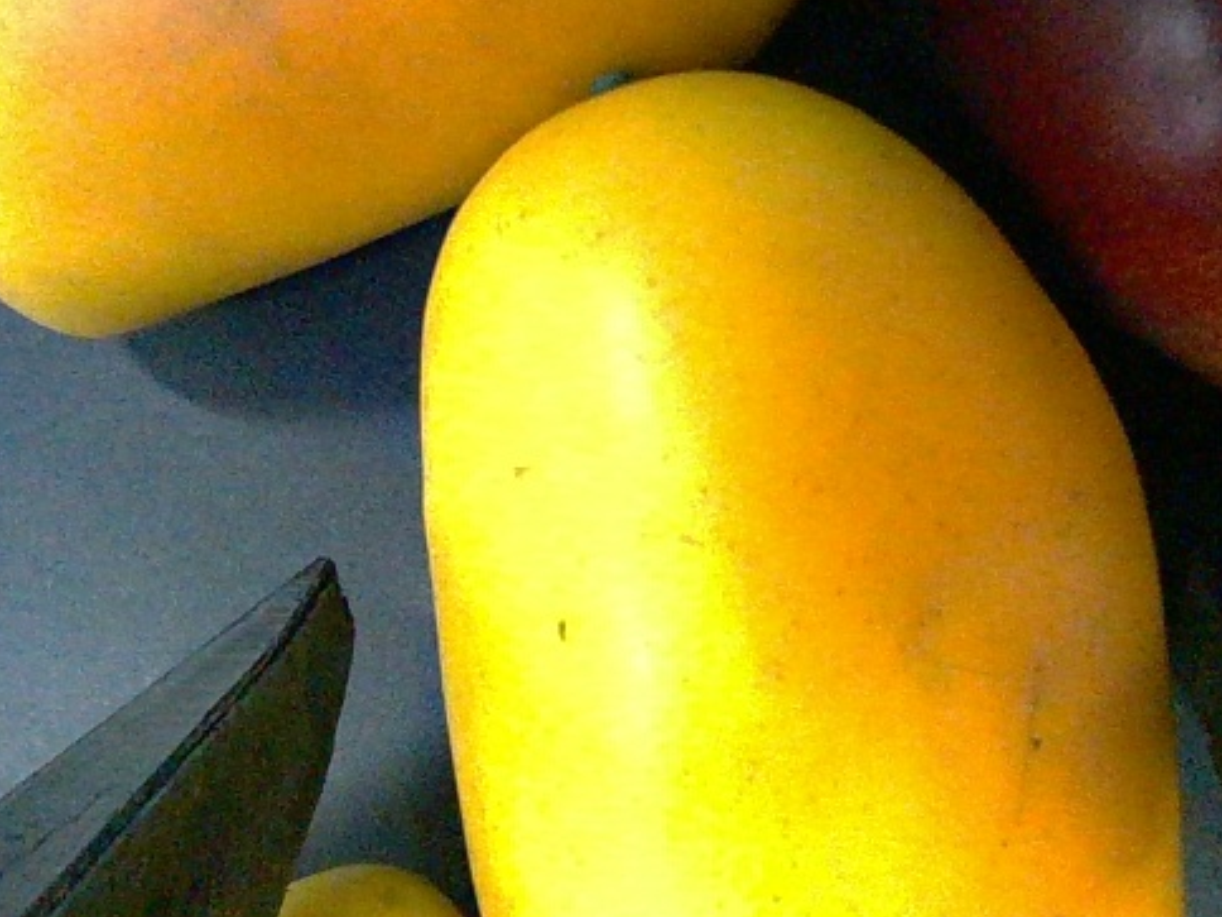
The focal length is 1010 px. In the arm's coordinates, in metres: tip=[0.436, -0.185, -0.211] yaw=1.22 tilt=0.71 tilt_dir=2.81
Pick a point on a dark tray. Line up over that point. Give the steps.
Dark tray: at (59, 503)
Spot straight below the gripper: (740, 586)
Error right in the picture ≈ -0.084 m
Error up in the picture ≈ 0.009 m
Picture right, in the arm's axes = (cos(yaw), sin(yaw)) = (cos(1.22), sin(1.22)) = (0.344, 0.939)
Picture up, in the arm's axes = (-sin(yaw), cos(yaw)) = (-0.939, 0.344)
Move = error right * picture right + error up * picture up = -0.084 * (0.344, 0.939) + 0.009 * (-0.939, 0.344) = (-0.037, -0.076) m
Goal = tip + move = (0.436, -0.185) + (-0.037, -0.076) = (0.399, -0.261) m
Length of the move = sqrt((-0.037)^2 + (-0.076)^2) = 0.085 m
Lined up before moving (within 0.02 m)? 0.085 >= 0.02, so no
